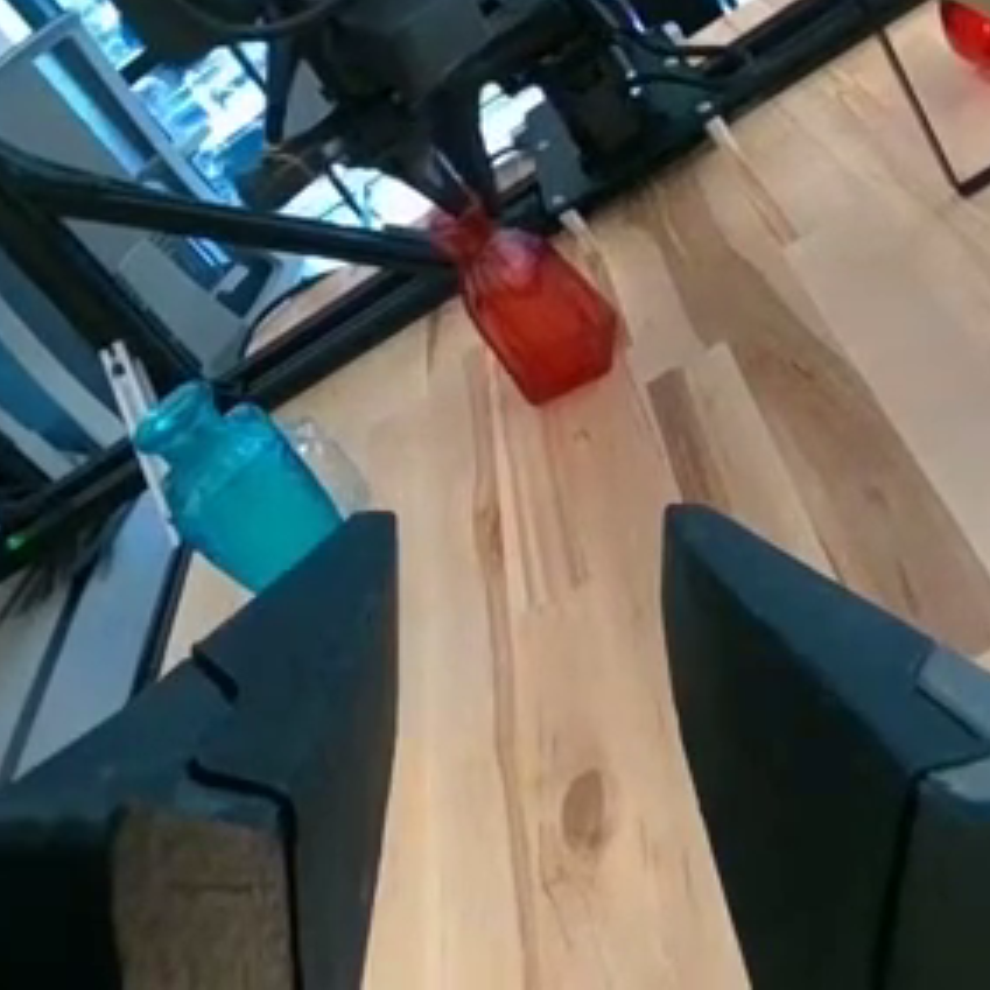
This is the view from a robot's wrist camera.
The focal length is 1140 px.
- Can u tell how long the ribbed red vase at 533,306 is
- Best guess, 111 mm.
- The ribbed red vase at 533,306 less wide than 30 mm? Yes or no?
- no
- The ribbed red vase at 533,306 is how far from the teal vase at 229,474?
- roughly 175 mm
